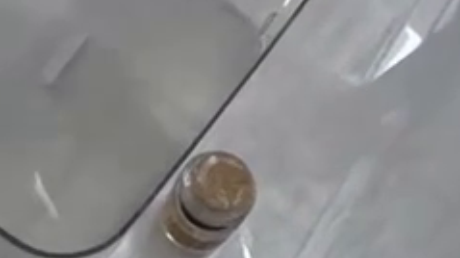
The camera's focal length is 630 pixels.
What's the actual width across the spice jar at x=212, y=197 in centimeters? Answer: around 3.8 centimetres
